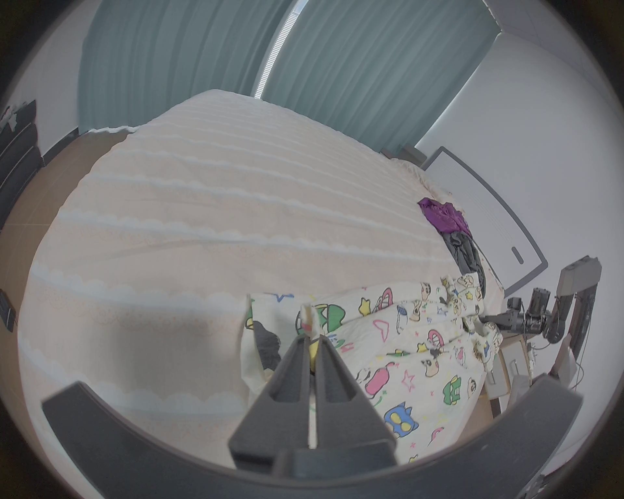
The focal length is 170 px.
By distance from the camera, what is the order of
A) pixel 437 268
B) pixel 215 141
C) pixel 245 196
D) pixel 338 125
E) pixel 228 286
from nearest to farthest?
pixel 228 286, pixel 245 196, pixel 215 141, pixel 437 268, pixel 338 125

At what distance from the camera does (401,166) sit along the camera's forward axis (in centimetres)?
131.4

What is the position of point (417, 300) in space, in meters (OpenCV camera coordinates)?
(0.149, 0.071, 0.206)

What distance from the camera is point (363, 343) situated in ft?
0.385

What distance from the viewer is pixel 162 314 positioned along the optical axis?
9.7cm

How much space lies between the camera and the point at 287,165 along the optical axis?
327mm

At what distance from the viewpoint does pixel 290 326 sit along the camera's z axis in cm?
12.5

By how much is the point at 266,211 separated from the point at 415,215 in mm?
569

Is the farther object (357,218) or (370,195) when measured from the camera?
(370,195)

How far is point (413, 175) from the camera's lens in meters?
1.242

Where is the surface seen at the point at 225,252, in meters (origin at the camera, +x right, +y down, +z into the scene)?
(-0.084, 0.003, 0.154)

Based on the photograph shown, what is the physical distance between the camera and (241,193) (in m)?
0.217

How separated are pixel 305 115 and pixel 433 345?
1.619m

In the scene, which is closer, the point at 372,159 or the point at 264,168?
the point at 264,168

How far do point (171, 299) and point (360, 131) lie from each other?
73.79 inches

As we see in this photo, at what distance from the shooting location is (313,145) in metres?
0.511

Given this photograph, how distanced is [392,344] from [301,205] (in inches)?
8.77

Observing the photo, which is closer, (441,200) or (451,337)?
(451,337)

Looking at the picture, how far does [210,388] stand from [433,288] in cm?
32.8

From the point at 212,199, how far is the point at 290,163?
0.211m

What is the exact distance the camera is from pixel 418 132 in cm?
149.9

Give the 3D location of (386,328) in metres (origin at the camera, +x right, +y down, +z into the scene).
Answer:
(0.067, 0.071, 0.134)

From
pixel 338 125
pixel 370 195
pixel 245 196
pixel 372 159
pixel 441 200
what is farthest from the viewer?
pixel 338 125
